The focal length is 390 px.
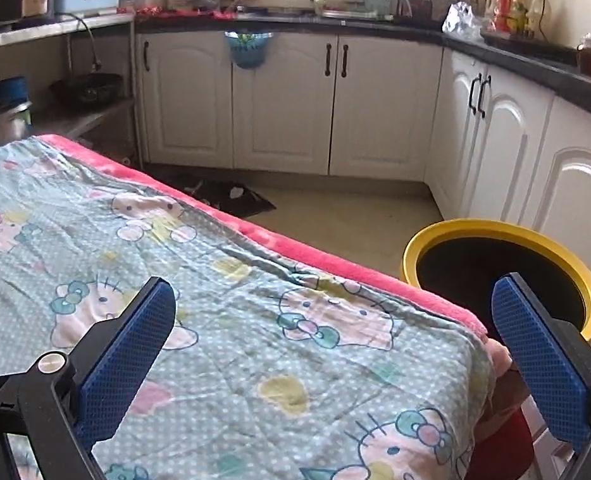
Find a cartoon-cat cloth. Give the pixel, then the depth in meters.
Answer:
(75, 281), 0.325 meters

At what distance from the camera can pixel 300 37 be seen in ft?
4.36

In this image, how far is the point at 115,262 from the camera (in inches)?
13.78

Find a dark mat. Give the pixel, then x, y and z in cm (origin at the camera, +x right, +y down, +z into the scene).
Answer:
(235, 195), at (-25.8, -18.7, 164.3)

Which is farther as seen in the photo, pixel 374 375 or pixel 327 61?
pixel 327 61

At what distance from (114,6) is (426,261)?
4.933 ft

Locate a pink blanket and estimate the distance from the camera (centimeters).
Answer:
[329, 262], 38.1 centimeters

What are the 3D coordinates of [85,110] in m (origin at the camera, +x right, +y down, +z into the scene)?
(-0.808, -0.453, 1.268)

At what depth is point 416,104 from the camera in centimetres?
142.9

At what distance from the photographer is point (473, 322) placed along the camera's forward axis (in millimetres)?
313

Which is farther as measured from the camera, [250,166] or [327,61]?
[250,166]

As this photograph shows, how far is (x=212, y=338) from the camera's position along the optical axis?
29.1 centimetres

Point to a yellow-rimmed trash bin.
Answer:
[503,231]

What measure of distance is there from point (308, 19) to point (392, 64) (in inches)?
14.73

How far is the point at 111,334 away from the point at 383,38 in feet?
4.89

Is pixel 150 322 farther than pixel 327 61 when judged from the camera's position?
No

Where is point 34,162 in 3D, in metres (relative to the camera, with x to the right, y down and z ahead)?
(-0.427, -0.105, 0.522)

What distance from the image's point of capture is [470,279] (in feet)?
1.82

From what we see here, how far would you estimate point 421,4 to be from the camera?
157.0 centimetres

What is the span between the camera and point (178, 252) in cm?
37.9

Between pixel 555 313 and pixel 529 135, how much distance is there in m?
0.44
